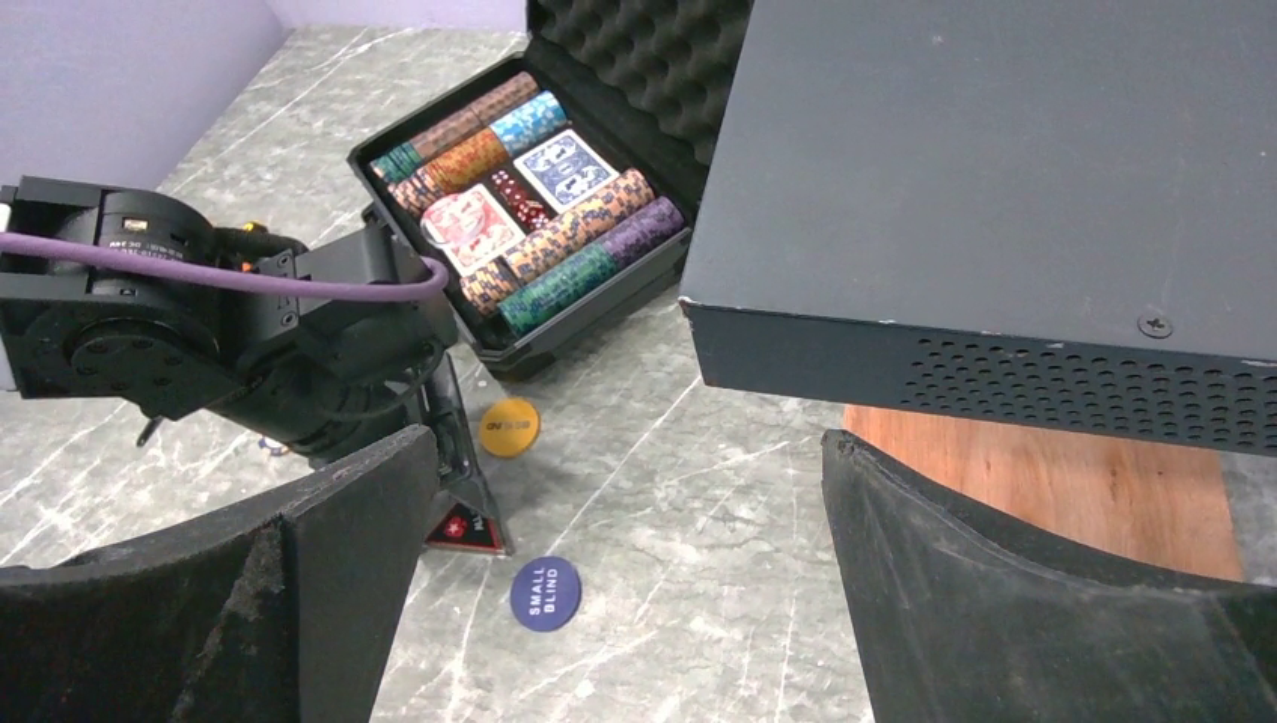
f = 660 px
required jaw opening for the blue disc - 4.7 centimetres
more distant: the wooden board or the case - the case
